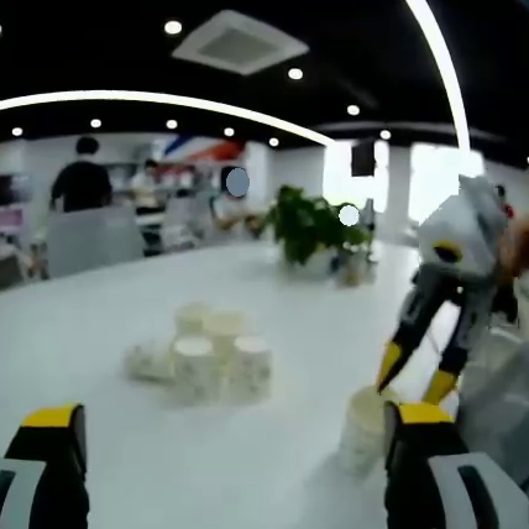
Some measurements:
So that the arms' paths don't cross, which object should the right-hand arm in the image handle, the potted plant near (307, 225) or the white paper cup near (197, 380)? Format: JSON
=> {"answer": "the potted plant"}
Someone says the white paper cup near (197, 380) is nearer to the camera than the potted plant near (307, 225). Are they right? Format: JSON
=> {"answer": "yes"}
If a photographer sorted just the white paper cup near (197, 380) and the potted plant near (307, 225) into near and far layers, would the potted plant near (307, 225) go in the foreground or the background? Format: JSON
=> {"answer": "the background"}
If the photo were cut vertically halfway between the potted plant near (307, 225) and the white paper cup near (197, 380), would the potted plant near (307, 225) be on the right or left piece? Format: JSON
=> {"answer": "right"}
